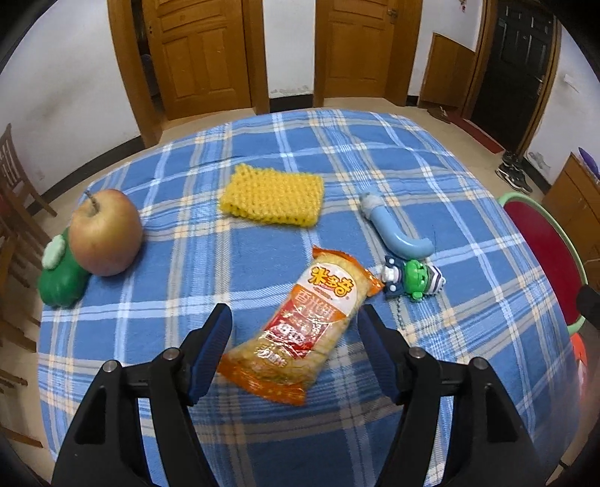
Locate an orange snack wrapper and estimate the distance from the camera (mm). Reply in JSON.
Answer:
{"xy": [308, 329], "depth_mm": 112}

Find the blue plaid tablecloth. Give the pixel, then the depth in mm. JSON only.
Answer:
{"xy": [262, 157], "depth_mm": 230}

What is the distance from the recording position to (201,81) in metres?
1.360

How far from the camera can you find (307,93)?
1.489 meters

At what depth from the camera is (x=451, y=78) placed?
149.5cm

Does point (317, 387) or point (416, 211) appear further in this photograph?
point (416, 211)

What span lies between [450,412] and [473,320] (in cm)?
7.0

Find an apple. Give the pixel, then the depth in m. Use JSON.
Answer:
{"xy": [105, 235], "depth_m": 0.119}

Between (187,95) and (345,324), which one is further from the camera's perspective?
(187,95)

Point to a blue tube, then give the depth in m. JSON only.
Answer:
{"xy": [394, 232], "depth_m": 0.154}

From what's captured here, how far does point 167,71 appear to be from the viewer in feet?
3.997

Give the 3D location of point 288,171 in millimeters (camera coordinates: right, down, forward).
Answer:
(-8, -74, 215)

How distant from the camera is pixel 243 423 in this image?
0.322 ft

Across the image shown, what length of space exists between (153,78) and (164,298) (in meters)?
2.257

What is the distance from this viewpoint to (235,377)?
0.353 ft

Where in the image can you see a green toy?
(60, 277)

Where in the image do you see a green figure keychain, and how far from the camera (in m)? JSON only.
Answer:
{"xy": [413, 281], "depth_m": 0.132}

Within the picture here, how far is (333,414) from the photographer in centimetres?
10.2

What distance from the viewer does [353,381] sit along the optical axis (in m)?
0.113

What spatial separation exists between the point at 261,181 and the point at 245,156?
0.061 m

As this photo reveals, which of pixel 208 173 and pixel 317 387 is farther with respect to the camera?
pixel 208 173

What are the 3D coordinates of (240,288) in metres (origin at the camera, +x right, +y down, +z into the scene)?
(-0.038, 0.027, 0.148)

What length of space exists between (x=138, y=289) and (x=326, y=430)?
16.1 cm
